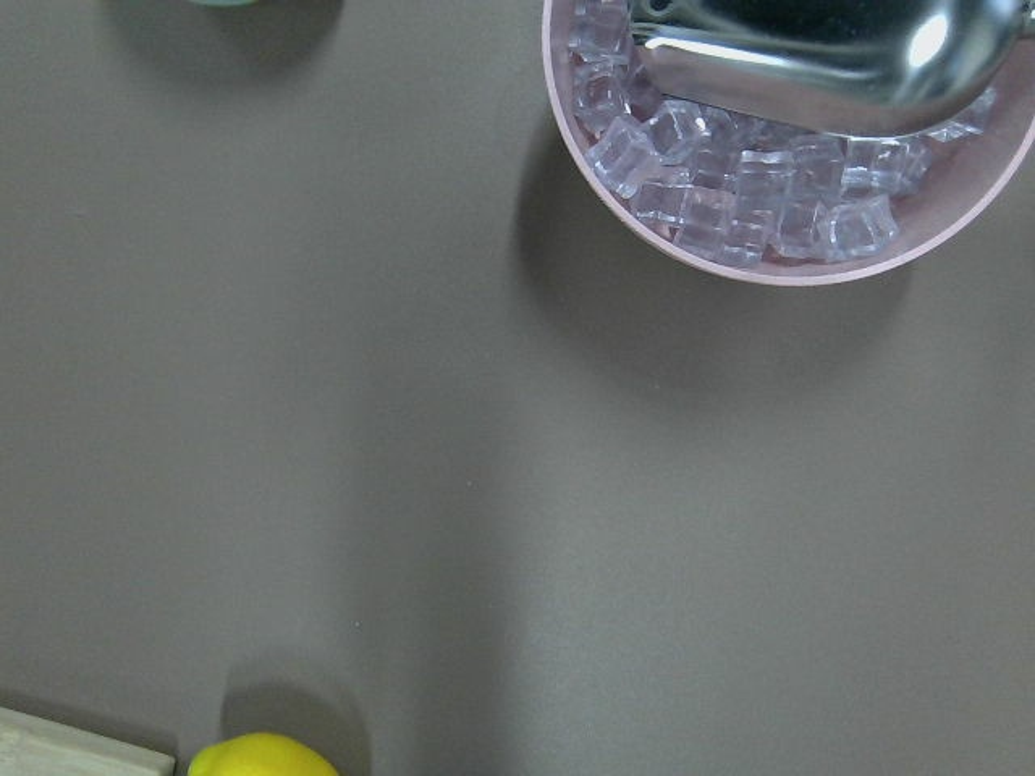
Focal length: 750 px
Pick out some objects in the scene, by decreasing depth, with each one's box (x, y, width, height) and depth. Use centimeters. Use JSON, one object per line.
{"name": "clear ice cube", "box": [572, 63, 59, 74], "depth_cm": 33.5}
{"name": "clear ice cube", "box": [715, 210, 60, 58], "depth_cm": 33.5}
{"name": "clear ice cube", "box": [624, 52, 41, 68], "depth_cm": 33.4}
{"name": "clear ice cube", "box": [674, 186, 59, 73], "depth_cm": 33.3}
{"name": "clear ice cube", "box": [631, 168, 61, 58], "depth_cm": 33.3}
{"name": "clear ice cube", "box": [569, 3, 63, 62], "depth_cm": 33.3}
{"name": "clear ice cube", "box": [771, 199, 57, 60], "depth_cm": 33.1}
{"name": "clear ice cube", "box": [691, 141, 46, 50], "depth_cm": 33.1}
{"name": "clear ice cube", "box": [733, 150, 61, 65], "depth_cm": 33.0}
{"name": "clear ice cube", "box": [645, 100, 58, 65], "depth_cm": 32.9}
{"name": "clear ice cube", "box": [585, 115, 76, 84], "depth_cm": 32.9}
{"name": "clear ice cube", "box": [894, 139, 39, 57], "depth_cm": 32.7}
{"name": "clear ice cube", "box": [789, 134, 55, 70], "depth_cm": 32.6}
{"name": "clear ice cube", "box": [820, 194, 79, 66], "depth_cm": 32.2}
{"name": "clear ice cube", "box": [923, 86, 75, 56], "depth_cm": 31.4}
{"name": "pink bowl", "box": [542, 0, 493, 286], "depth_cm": 31.2}
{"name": "metal ice scoop", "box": [629, 0, 406, 136], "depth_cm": 28.8}

